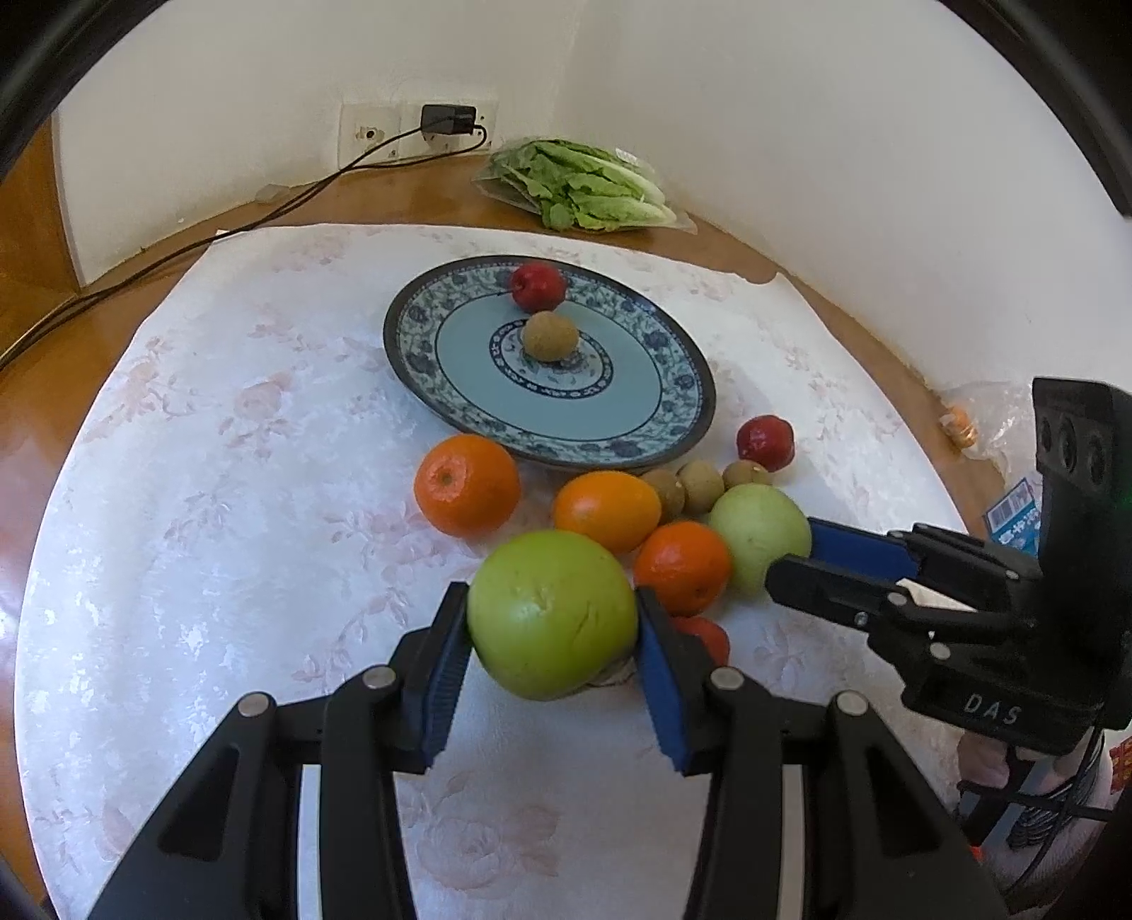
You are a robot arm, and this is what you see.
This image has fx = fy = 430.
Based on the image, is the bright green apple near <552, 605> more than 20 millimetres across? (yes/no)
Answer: yes
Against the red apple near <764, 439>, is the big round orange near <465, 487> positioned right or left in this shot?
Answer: left
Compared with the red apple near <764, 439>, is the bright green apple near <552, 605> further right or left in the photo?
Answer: left
